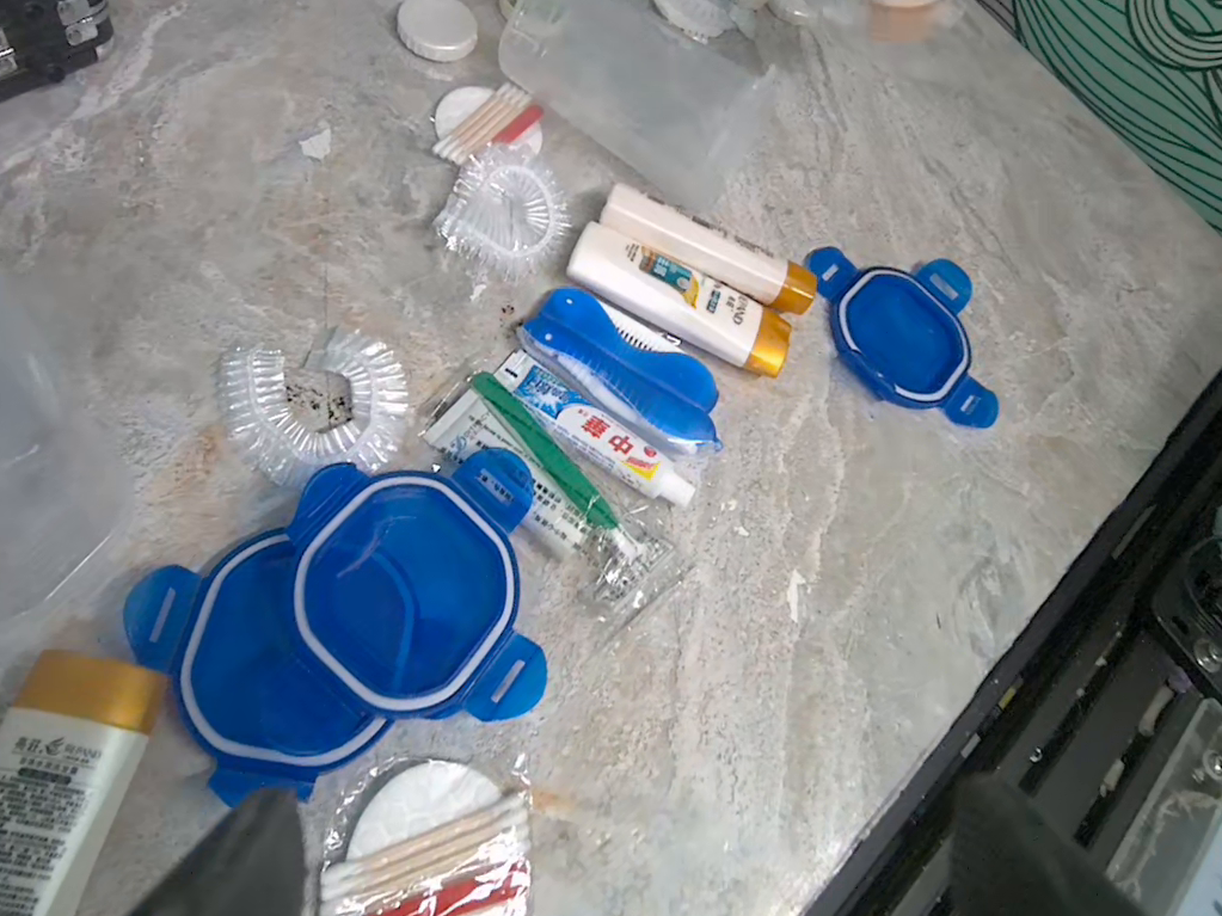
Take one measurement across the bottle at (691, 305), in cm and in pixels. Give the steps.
True size ~ 11.7 cm
Edge pixels: (576, 247), (786, 353)
Size in the image = sqrt((786 - 576)**2 + (353 - 247)**2) = 235 px
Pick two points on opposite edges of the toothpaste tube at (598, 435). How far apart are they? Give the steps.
True size ~ 10.5 cm
Edge pixels: (502, 365), (688, 501)
Size in the image = sqrt((688 - 502)**2 + (501 - 365)**2) = 230 px
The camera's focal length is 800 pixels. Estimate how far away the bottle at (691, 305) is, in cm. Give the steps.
Distance from the camera = focal length * true size / size in the image = 800 * 11.7 / 235 = 39.8 cm
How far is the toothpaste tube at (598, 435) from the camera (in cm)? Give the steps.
Distance from the camera = focal length * true size / size in the image = 800 * 10.5 / 230 = 36.5 cm
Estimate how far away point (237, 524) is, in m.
0.315
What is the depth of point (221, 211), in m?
0.375
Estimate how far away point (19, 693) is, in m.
0.257
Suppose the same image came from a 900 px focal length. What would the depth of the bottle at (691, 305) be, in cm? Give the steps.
Distance from the camera = focal length * true size / size in the image = 900 * 11.7 / 235 = 44.8 cm
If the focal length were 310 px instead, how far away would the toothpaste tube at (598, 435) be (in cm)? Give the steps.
Distance from the camera = focal length * true size / size in the image = 310 * 10.5 / 230 = 14.2 cm
